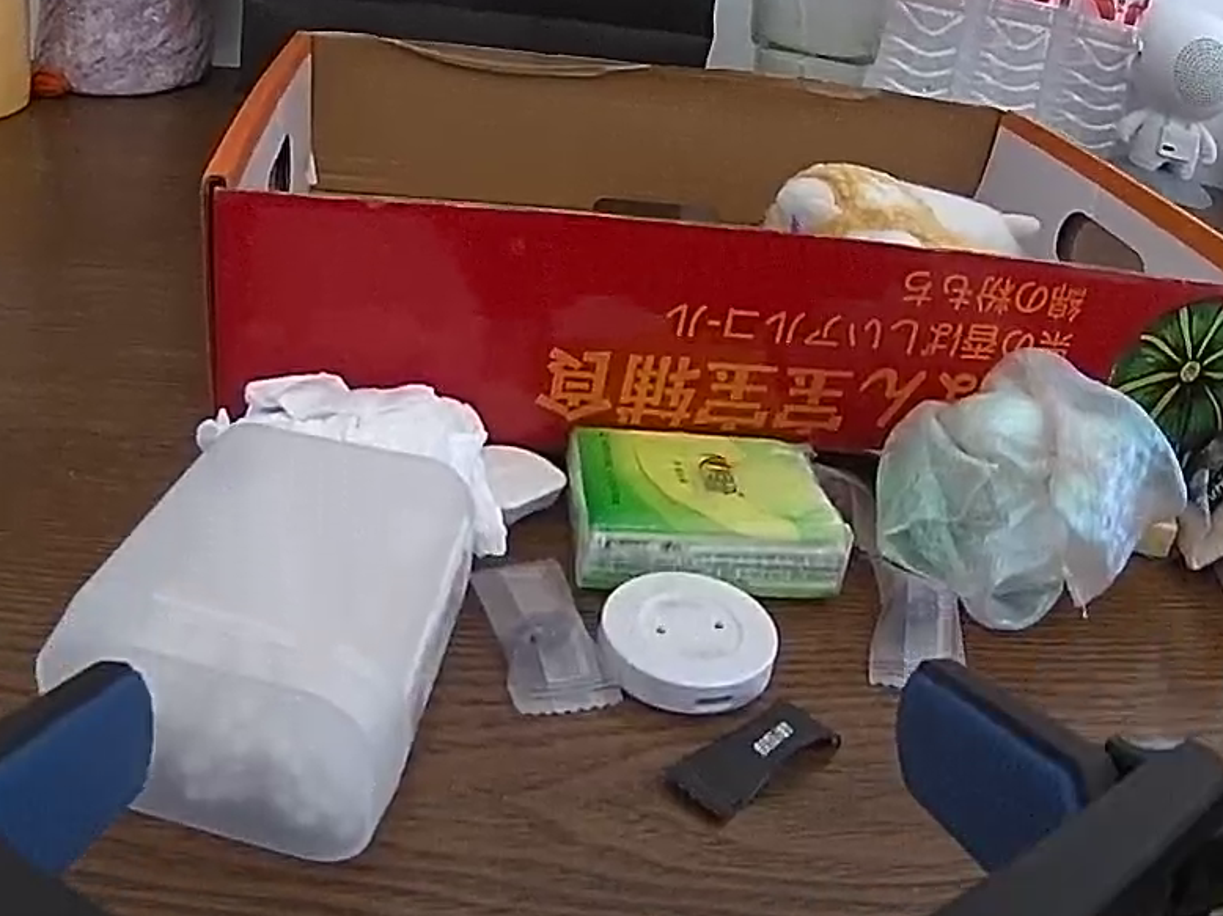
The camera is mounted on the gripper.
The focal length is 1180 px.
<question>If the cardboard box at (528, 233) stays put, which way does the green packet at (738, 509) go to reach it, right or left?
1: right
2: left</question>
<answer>2</answer>
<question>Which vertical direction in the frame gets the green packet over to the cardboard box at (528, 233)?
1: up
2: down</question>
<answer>1</answer>
